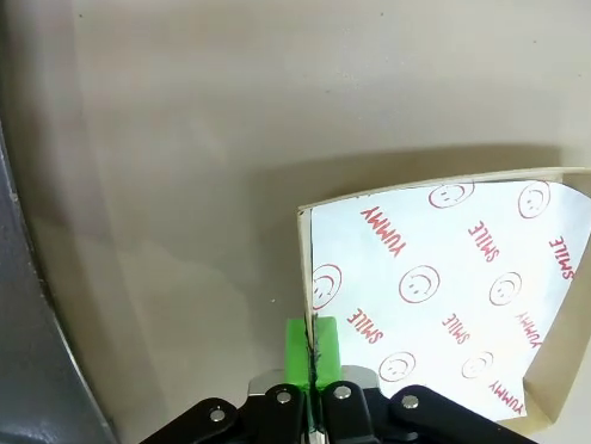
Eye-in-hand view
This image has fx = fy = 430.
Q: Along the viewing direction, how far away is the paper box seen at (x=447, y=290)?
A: 17.6 cm from the camera.
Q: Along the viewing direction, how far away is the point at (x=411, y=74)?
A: 14.3 cm from the camera.
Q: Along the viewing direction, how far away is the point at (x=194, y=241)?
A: 16.0 cm from the camera.
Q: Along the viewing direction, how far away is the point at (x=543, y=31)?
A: 13.9 cm from the camera.
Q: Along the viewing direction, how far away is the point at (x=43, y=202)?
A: 14.9 cm from the camera.
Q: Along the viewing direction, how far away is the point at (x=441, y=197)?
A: 15.8 cm from the camera.
